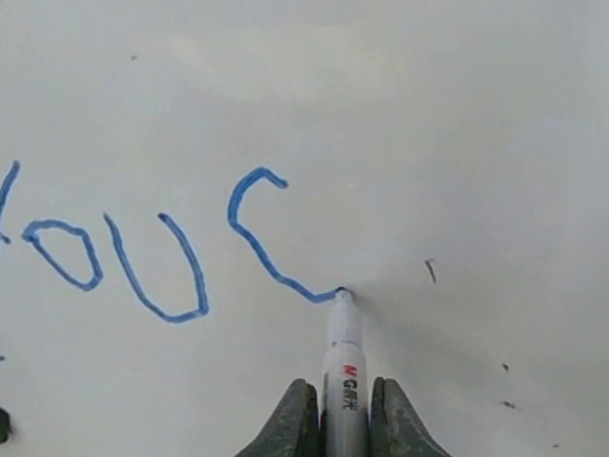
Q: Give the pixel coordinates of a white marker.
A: (344, 364)
